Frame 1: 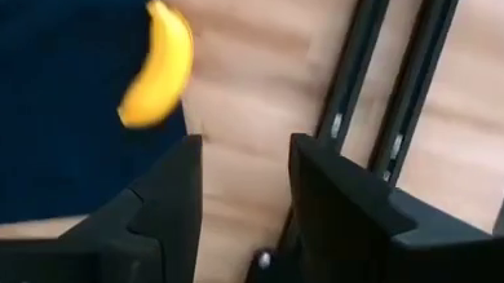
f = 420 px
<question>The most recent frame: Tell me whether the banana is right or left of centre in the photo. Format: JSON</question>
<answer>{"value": "left"}</answer>
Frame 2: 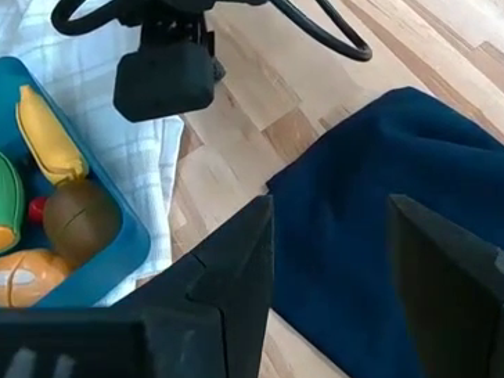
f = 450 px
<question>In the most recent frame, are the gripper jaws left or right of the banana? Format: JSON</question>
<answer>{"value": "right"}</answer>
